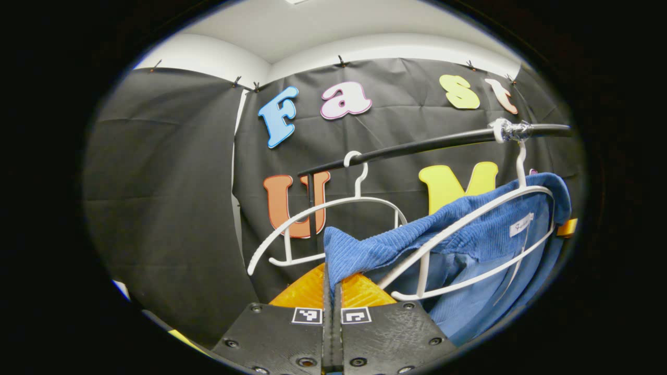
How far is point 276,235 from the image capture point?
189mm

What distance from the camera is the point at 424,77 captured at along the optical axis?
20.08 inches

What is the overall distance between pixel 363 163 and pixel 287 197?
455mm

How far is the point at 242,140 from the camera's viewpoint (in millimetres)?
734

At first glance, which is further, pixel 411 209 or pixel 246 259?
pixel 246 259

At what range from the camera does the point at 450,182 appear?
0.456 meters

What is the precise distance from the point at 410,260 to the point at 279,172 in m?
0.656

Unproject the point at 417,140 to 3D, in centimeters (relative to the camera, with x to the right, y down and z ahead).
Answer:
(30.4, -20.8, 52.2)

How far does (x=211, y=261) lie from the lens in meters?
0.514

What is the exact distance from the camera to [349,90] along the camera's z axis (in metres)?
0.614

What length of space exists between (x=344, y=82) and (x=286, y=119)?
34.5cm

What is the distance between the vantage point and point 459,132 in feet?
1.536

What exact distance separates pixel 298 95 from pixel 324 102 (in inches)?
6.55

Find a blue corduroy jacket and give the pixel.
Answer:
(469, 234)

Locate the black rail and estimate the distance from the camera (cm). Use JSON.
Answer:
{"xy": [406, 148], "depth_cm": 20.3}

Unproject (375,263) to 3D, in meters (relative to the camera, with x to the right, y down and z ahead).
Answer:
(0.034, 0.066, 0.118)

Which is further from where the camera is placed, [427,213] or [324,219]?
[324,219]

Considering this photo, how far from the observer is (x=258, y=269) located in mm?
662

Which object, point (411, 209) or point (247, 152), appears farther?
point (247, 152)
